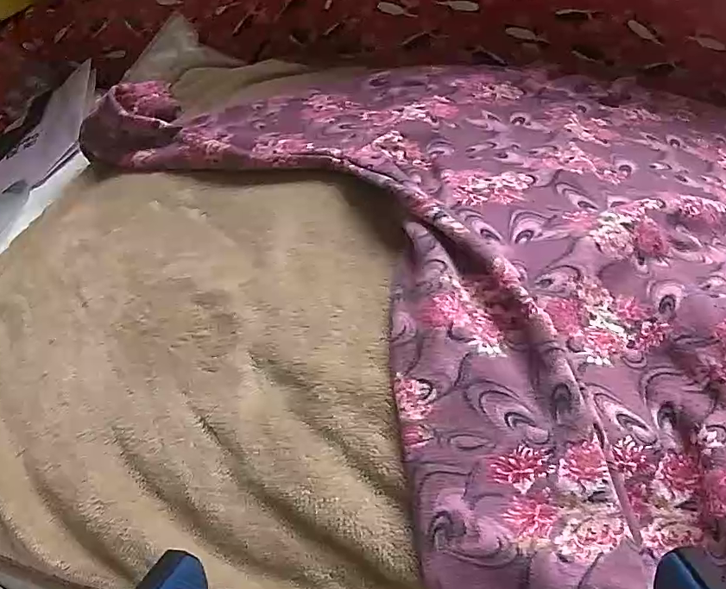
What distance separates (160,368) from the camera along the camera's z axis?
0.756 ft

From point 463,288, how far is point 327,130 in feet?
0.668

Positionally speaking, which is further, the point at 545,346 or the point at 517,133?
the point at 517,133

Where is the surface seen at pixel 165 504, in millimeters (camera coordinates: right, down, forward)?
(-83, 81, 194)

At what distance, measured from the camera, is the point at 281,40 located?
0.560 meters

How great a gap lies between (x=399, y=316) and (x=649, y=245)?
13.5cm

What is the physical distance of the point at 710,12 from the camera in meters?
0.411

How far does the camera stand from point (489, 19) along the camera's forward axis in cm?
49.3

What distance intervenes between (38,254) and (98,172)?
0.102 metres

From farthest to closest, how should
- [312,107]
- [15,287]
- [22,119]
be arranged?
1. [22,119]
2. [312,107]
3. [15,287]

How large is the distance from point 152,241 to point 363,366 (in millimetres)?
166

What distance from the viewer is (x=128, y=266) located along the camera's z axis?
0.286 metres

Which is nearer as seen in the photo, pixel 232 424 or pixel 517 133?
pixel 232 424

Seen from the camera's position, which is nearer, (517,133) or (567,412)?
(567,412)

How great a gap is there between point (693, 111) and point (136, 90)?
19.03 inches

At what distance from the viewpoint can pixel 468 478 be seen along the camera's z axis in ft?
0.569

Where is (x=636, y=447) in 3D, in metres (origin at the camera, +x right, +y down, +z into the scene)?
(0.102, 0.054, 0.174)

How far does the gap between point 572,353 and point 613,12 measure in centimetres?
43.3

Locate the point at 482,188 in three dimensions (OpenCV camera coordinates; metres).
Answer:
(0.065, -0.061, 0.290)

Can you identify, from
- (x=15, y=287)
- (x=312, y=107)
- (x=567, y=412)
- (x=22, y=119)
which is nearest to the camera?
(x=567, y=412)

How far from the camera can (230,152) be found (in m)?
0.339

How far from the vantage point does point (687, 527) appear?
15.5 centimetres

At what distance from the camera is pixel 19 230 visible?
1.251 feet
